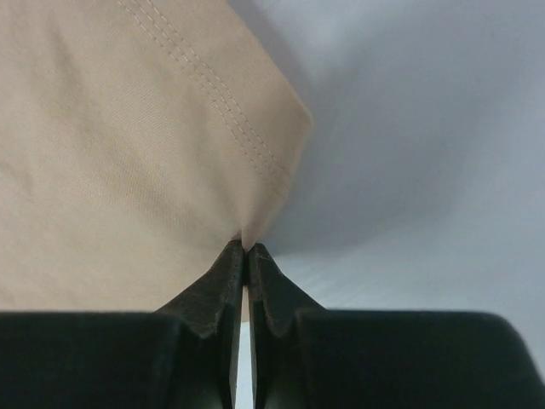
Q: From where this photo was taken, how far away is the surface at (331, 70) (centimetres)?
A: 11.2
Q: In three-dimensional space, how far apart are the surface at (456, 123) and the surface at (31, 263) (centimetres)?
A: 16.9
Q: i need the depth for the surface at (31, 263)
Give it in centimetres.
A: 14.8
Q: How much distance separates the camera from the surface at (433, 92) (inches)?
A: 4.5
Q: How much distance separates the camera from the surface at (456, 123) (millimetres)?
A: 118
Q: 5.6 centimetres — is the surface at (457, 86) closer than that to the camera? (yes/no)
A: No
